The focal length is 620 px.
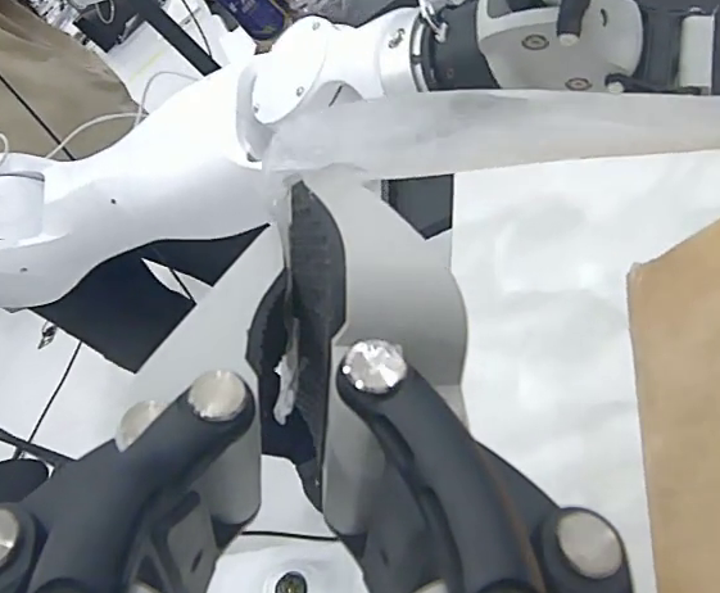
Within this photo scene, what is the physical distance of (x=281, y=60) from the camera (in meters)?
0.371

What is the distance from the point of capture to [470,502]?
7.4 centimetres

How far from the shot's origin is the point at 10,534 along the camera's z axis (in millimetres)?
69

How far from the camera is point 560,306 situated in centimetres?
51.5

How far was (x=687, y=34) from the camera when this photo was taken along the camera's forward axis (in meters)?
0.284

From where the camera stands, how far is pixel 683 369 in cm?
27.2

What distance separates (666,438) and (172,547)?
0.237 meters

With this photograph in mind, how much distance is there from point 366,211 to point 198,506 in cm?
5.4

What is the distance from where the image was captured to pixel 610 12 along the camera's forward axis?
0.878 feet

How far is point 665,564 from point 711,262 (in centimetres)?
12.1

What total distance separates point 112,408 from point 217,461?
1920mm

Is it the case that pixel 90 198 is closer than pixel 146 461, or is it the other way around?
pixel 146 461

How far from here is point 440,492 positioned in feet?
0.247

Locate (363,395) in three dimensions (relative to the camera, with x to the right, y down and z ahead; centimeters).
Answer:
(-0.1, 1.4, 8.5)

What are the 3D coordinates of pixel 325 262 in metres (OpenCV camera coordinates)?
(-0.008, -0.004, 0.107)

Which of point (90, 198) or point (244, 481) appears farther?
point (90, 198)

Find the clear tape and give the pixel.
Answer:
[564,120]

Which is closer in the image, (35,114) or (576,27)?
(576,27)
